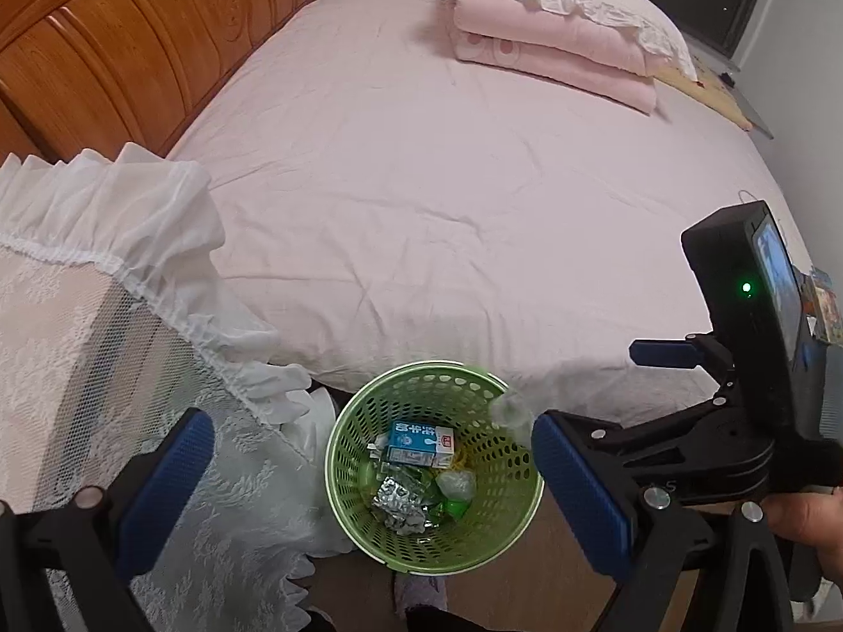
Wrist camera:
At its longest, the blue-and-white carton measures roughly 0.11m.
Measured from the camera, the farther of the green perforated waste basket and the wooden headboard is the wooden headboard.
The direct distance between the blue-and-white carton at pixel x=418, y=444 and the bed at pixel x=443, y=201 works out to 0.41m.
